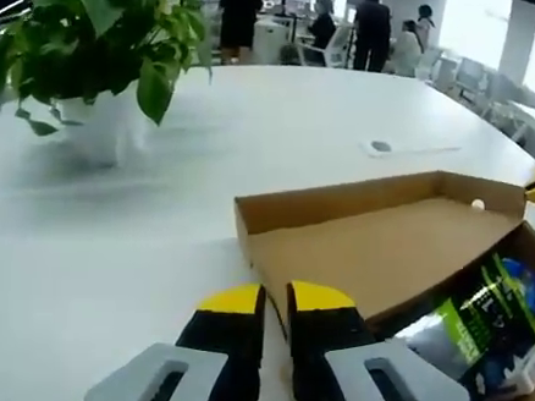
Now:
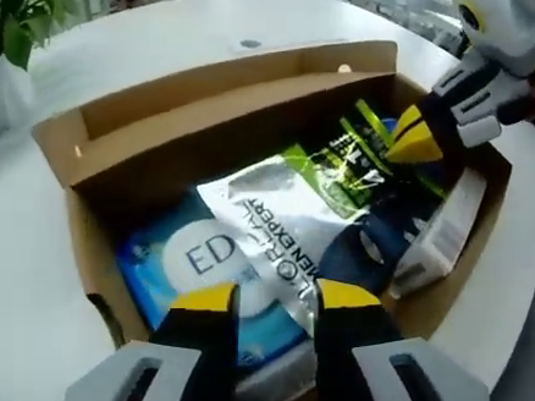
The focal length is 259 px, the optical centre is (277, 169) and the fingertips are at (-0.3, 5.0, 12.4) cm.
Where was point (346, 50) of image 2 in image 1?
[480, 186]
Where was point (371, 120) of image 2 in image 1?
[501, 270]
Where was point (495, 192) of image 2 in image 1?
out of view
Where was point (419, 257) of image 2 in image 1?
[517, 380]
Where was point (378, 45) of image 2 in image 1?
[508, 188]
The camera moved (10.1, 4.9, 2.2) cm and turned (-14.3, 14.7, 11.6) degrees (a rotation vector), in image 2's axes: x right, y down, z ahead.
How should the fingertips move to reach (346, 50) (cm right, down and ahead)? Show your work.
Match in image 1: (480, 186)
Lens distortion: too large to triangulate
Depth ~ 28.6 cm
Right of the camera ~ 8.4 cm
Down from the camera ~ -14.5 cm
From the fingertips = (right, down, depth) - fingertips = (8.4, -14.5, 28.6) - (-0.3, 5.0, 12.4) = (8.7, -19.5, 16.2) cm
Between the fingers? no
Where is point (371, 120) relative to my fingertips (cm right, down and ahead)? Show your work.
Match in image 1: (501, 270)
Lens distortion: too large to triangulate
Depth ~ 20.8 cm
Right of the camera ~ 8.1 cm
Down from the camera ~ -4.2 cm
From the fingertips = (right, down, depth) - fingertips = (8.1, -4.2, 20.8) - (-0.3, 5.0, 12.4) = (8.4, -9.2, 8.4) cm
Between the fingers? no
